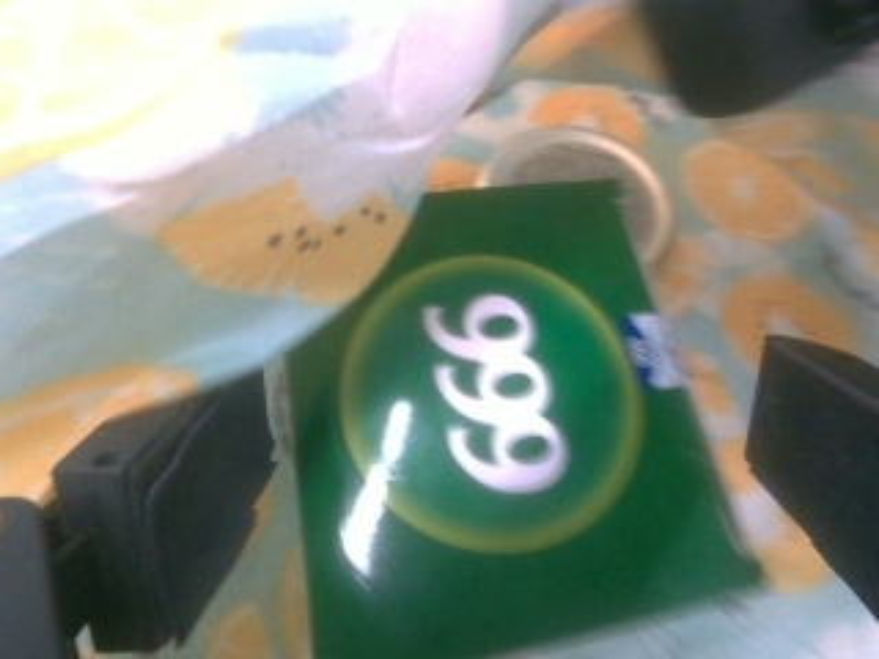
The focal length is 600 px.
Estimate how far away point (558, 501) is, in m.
0.098
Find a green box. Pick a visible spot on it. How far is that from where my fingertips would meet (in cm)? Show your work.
Where the fingertips would meet: pixel (501, 369), depth ≈ 11.4 cm
Green box: pixel (517, 517), depth ≈ 9.2 cm
Forward = object depth - fingertip depth = 9.2 - 11.4 = -2.2 cm
Right of the fingertips ≈ 0.1 cm
Down from the fingertips ≈ 2.2 cm
Total distance = √(forward² + right² + down²) = √((-2.2)² + 0.1² + 2.2²) = 3.1 cm
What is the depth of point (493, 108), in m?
0.241
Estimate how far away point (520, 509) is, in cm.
9.6
